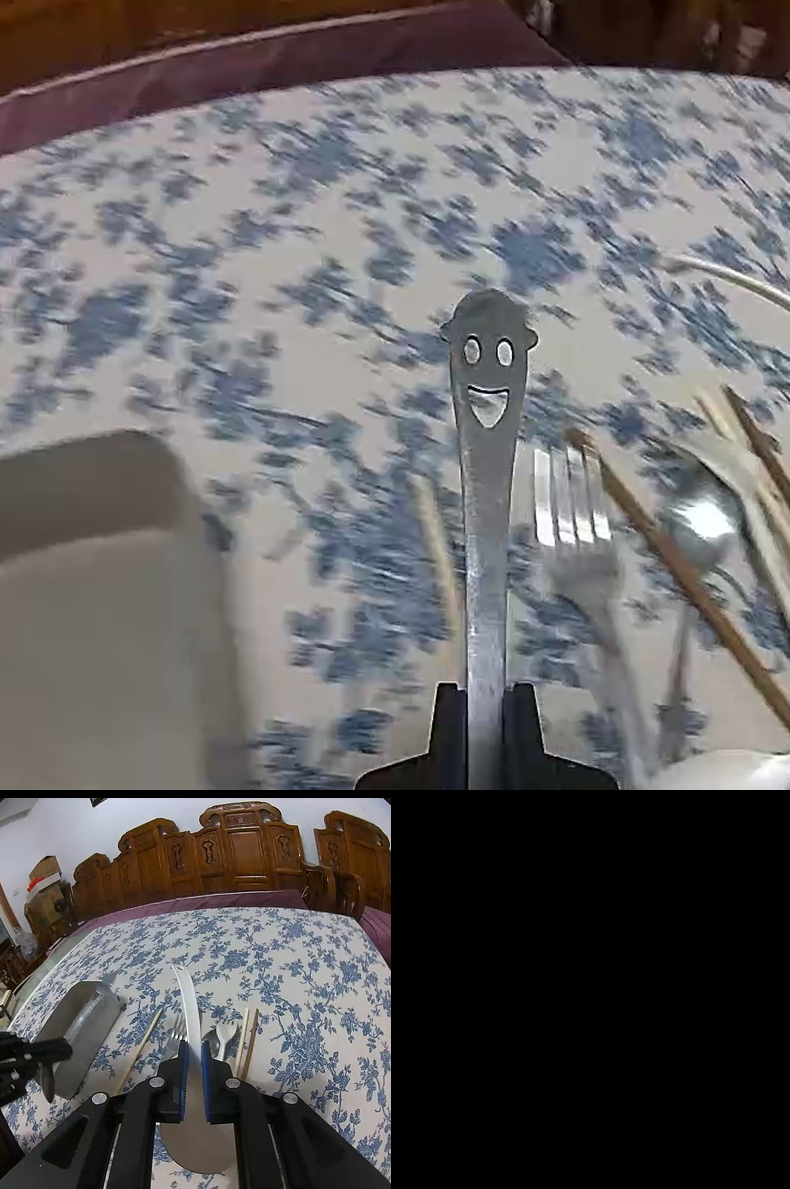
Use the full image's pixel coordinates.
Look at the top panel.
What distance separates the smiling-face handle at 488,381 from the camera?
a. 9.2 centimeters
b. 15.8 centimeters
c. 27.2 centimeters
b

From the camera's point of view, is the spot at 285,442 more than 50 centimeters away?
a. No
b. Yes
a

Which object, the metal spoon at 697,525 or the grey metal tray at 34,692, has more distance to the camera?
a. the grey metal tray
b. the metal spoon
b

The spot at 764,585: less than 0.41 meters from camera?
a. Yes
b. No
a

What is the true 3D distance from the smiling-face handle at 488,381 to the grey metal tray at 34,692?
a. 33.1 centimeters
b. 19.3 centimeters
b

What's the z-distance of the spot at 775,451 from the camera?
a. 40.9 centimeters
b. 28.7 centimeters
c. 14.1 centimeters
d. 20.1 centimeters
b

